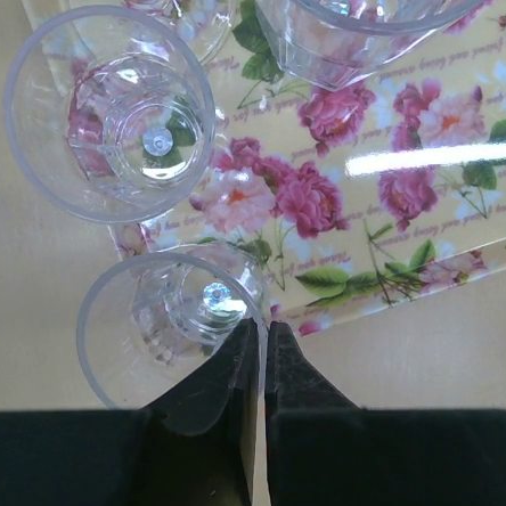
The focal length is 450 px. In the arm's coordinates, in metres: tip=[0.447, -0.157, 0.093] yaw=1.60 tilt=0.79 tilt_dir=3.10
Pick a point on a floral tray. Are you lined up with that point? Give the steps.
Floral tray: at (427, 228)
Going straight down, the gripper lands at: (260, 299)
Error right in the image ~ 0.082 m
Error up in the image ~ 0.034 m
Image right, in the arm's axes = (cos(yaw), sin(yaw)) = (cos(1.60), sin(1.60)) = (-0.029, 1.000)
Image up, in the arm's axes = (-sin(yaw), cos(yaw)) = (-1.000, -0.029)
Move = error right * image right + error up * image up = 0.082 * (-0.029, 1.000) + 0.034 * (-1.000, -0.029) = (-0.036, 0.081) m
Goal = tip + move = (0.447, -0.157) + (-0.036, 0.081) = (0.411, -0.076) m
Length of the move = sqrt((-0.036)**2 + 0.081**2) = 0.089 m
Lined up (within 0.02 m)? 0.089 >= 0.02, so no
